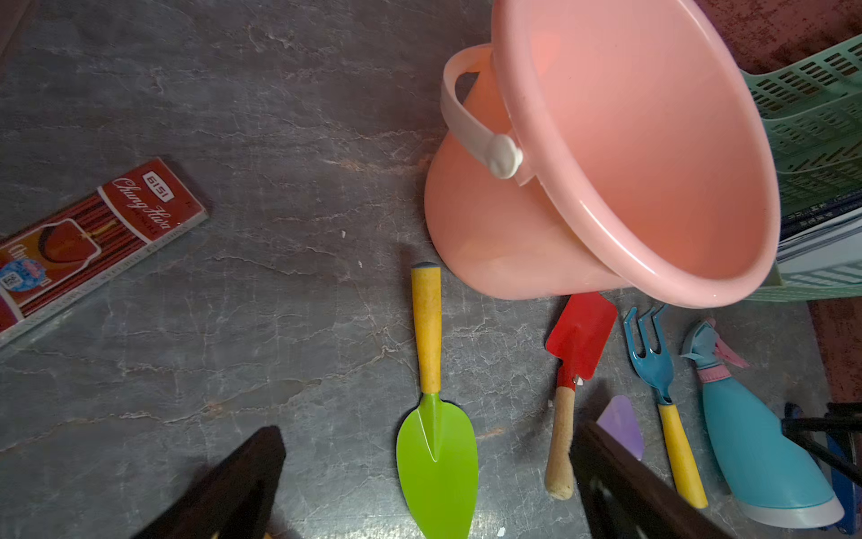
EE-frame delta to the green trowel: right 1 cm, down 15 cm, forward 10 cm
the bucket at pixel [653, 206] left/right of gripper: right
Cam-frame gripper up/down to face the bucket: up
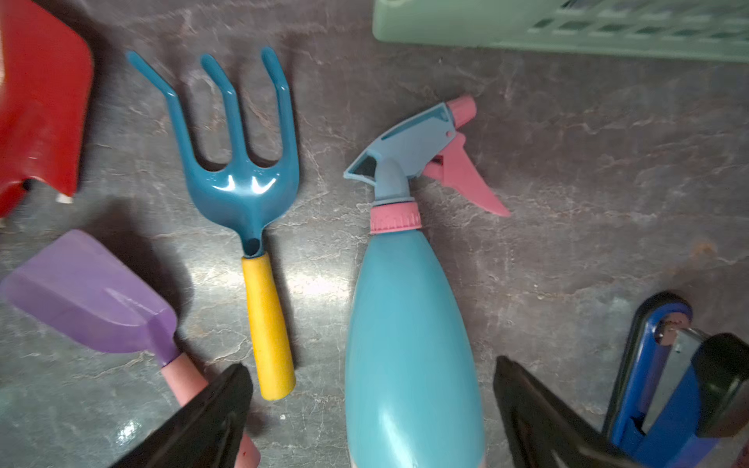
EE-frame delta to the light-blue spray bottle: right 2 cm, down 5 cm, forward 2 cm
